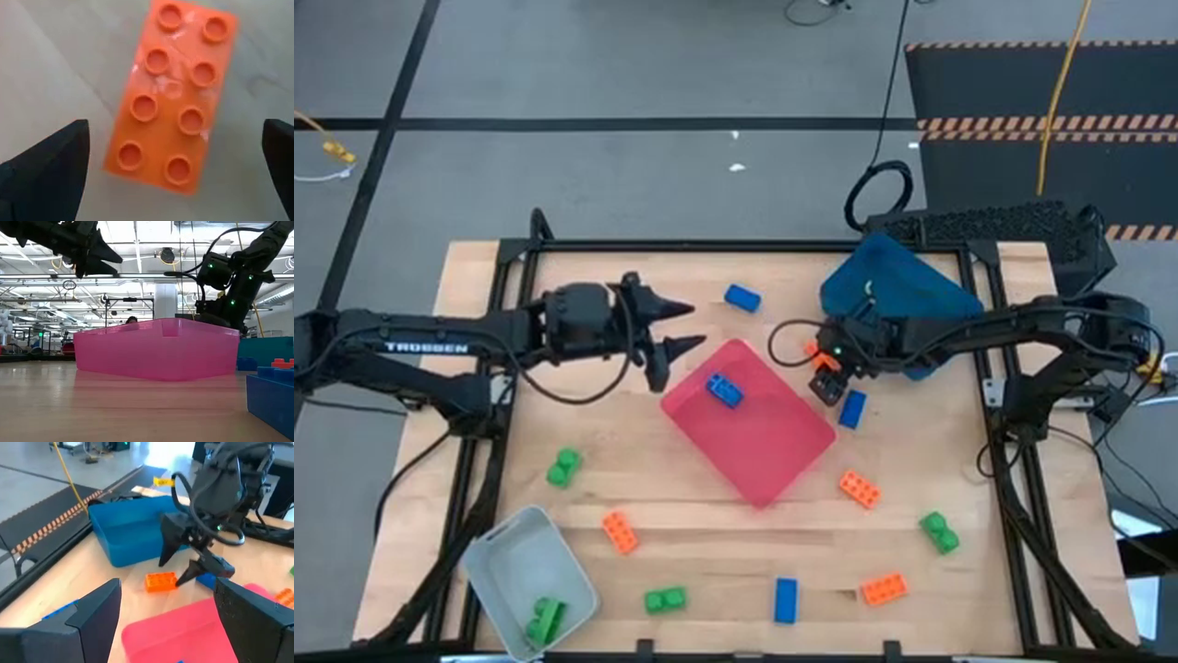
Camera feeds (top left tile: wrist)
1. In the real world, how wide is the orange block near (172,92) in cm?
3
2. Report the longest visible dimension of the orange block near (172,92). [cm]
6
